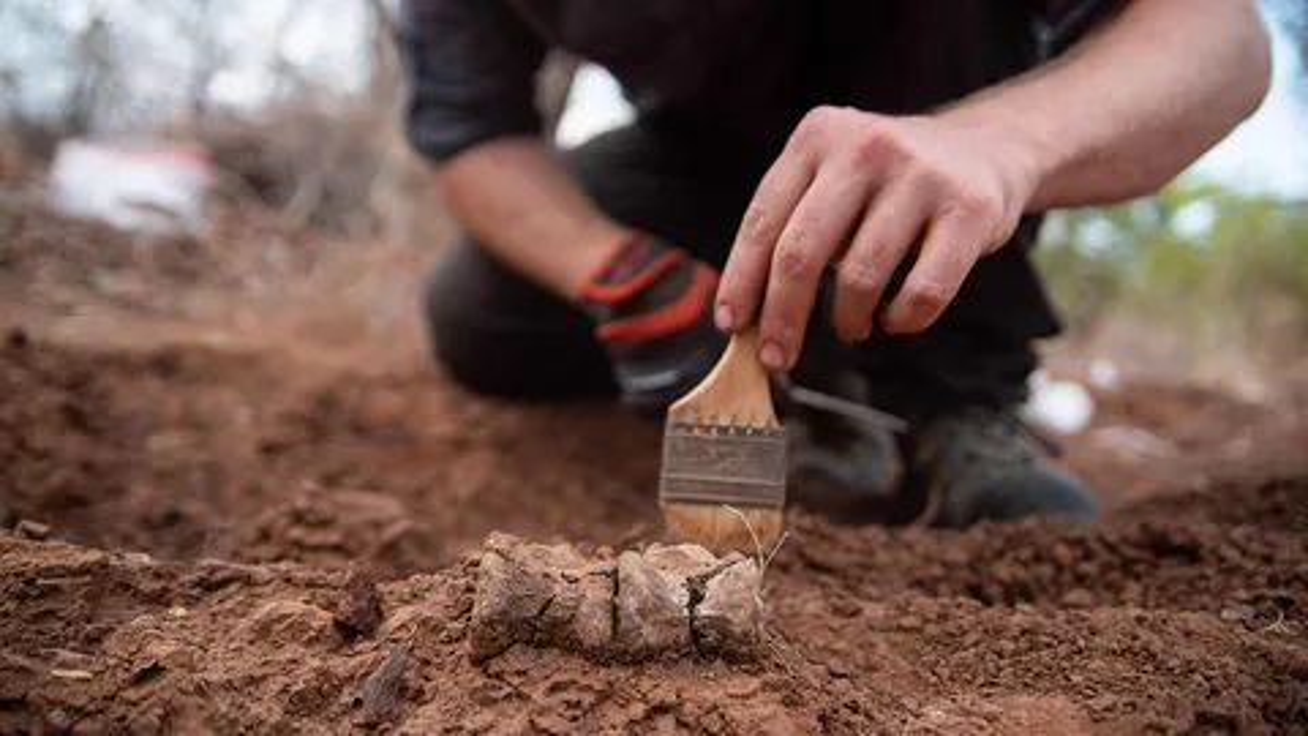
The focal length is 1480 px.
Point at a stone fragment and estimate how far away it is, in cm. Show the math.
Location: (614, 601)
Edge pixels: (475, 598), (756, 606)
Span in pixels = √((756 − 475)² + (606 − 598)²) = 281 px
Physical span ≈ 11.9 cm
Depth = focal length × physical span / span in pixels = 1480 × 11.9 / 281 = 62.7 cm
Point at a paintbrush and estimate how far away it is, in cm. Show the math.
Location: (726, 456)
Edge pixels: (718, 549), (734, 336)
Span in pixels = √((734 − 718)² + (549 − 336)²) = 214 px
Physical span ≈ 11.2 cm
Depth = focal length × physical span / span in pixels = 1480 × 11.2 / 214 = 77.5 cm
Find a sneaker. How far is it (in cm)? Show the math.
Location: (987, 472)
Edge pixels: (906, 451), (1094, 500)
Span in pixels = √((1094 − 906)² + (500 − 451)²) = 194 px
Physical span ≈ 13.7 cm
Depth = focal length × physical span / span in pixels = 1480 × 13.7 / 194 = 104.5 cm
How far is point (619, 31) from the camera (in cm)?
104.6
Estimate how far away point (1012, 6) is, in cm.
108.4
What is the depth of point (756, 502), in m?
0.78
